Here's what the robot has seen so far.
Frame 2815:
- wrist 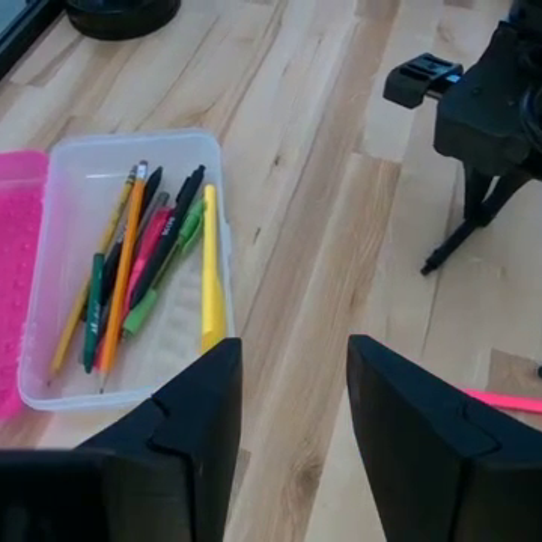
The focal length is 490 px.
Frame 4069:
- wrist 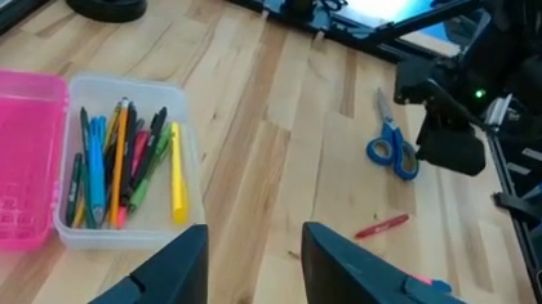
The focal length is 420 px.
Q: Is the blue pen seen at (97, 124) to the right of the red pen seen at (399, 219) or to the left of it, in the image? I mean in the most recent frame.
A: left
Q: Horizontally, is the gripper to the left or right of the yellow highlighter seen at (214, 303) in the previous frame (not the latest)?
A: right
